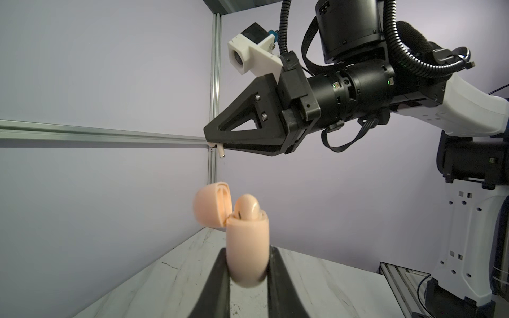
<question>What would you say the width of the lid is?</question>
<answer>About 0.8 inches.</answer>
